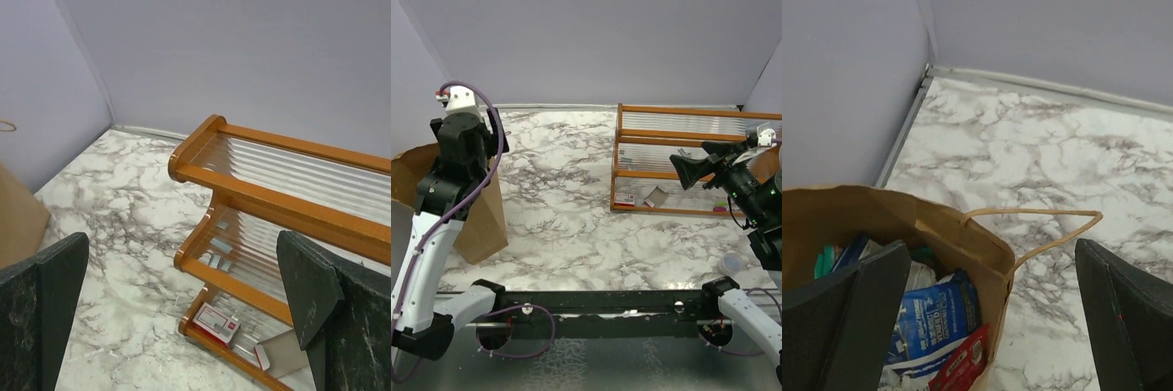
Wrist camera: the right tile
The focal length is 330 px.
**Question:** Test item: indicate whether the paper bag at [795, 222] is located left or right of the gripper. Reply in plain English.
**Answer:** The paper bag at [795, 222] lies to the gripper's left.

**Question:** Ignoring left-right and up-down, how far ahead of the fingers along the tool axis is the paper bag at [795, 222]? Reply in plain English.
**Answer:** Only counting the approach direction, the paper bag at [795, 222] is forward of the fingertip plane by 11.4 cm.

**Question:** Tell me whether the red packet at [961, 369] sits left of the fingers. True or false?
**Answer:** True.

